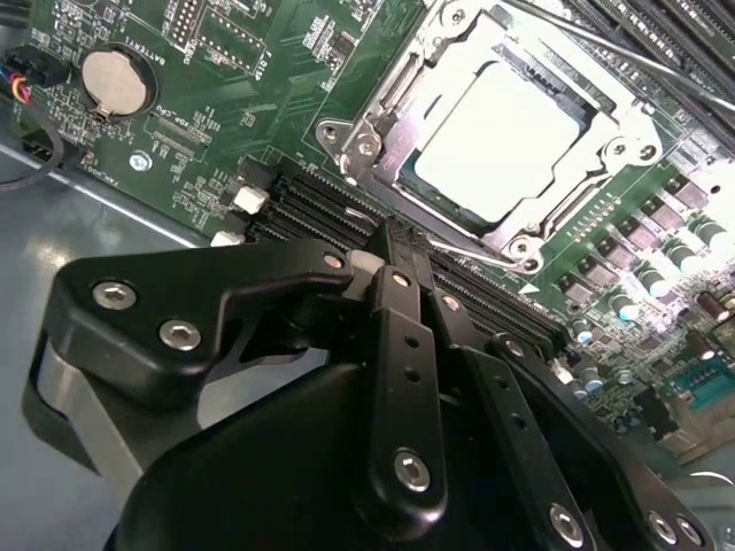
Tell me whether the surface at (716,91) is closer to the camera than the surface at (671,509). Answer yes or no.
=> no
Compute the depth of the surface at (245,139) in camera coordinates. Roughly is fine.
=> 158 mm
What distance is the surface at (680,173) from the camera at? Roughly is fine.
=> 159 mm
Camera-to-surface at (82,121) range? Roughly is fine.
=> 156 mm
